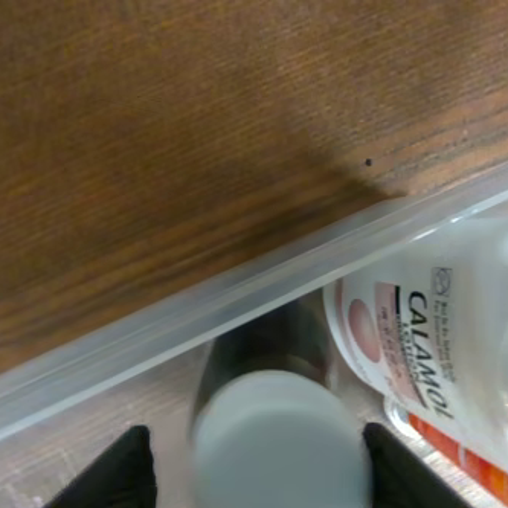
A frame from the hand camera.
With the white cap at pixel (281, 479) as the reference, the white bottle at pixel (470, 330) lies to the right in the picture.
The way the white cap at pixel (281, 479) must go, vertically in the frame, to land at the white bottle is up.
